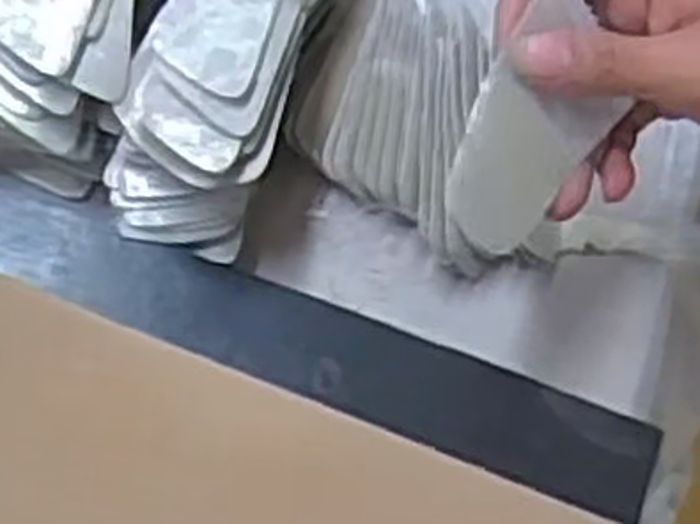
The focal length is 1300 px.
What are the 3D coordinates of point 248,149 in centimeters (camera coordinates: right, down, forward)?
(-3.5, -3.9, 43.9)

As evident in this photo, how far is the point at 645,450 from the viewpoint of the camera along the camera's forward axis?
0.446 meters

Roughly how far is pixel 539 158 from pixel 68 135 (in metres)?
0.166

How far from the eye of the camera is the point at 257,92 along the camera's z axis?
44.7cm

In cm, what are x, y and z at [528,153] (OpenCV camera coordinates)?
(5.8, -3.6, 43.0)

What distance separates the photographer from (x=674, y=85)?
0.410 meters

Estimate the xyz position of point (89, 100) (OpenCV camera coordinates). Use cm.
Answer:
(-9.3, -5.8, 45.5)

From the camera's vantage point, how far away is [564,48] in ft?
1.375

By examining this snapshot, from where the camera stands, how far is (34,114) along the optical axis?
45.4cm

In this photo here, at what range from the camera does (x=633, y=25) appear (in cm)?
42.8

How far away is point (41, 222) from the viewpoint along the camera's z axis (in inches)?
18.19

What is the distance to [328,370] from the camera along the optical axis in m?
0.448

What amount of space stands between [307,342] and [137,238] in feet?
0.239

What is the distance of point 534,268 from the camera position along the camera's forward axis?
1.633ft

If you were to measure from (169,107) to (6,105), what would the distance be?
62 millimetres
